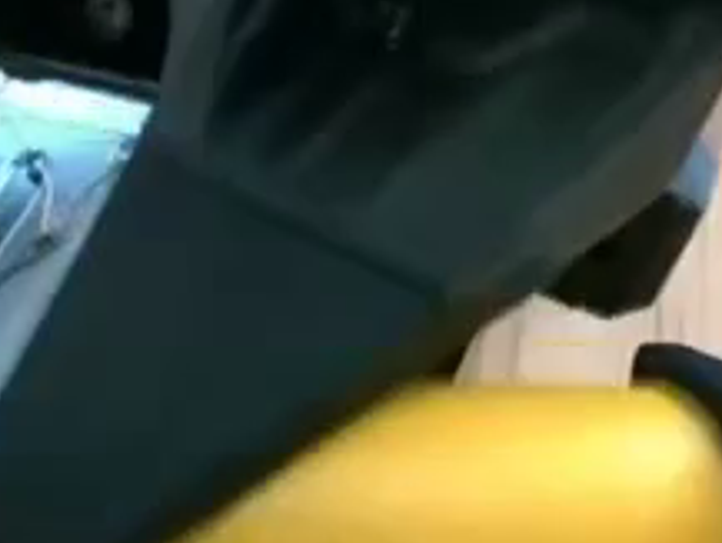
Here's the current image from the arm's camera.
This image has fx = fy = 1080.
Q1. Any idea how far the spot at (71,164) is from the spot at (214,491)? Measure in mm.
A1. About 4067 mm.

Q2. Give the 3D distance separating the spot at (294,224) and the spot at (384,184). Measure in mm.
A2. About 9 mm.

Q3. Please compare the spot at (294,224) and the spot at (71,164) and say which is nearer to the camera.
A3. The spot at (294,224).

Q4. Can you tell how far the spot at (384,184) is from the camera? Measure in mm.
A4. About 91 mm.

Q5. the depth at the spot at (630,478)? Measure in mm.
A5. About 91 mm.

